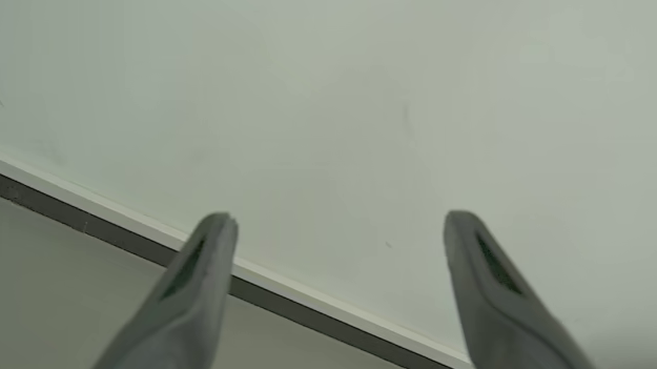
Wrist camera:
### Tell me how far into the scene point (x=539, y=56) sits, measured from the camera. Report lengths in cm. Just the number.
54.4

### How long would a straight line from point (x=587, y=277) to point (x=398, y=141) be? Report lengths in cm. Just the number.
32.8

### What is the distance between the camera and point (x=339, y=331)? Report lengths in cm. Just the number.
77.4

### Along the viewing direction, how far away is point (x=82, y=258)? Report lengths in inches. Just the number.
27.2

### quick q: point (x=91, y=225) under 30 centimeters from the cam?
no

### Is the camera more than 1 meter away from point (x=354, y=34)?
no

